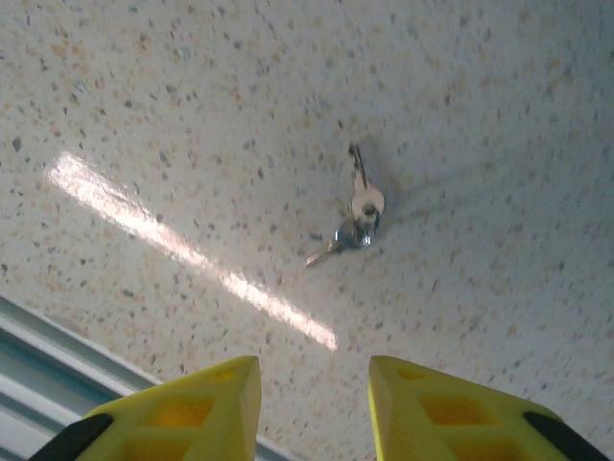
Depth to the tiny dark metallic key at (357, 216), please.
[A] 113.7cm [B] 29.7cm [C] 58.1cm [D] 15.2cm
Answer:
D
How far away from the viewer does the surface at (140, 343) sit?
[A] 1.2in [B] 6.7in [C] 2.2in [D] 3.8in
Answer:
B
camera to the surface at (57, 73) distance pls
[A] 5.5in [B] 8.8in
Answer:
A
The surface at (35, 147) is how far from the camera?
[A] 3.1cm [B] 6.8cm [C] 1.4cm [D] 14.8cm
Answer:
D
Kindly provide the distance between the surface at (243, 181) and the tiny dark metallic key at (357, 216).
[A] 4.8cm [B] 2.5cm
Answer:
A
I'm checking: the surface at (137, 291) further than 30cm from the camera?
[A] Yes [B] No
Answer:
B
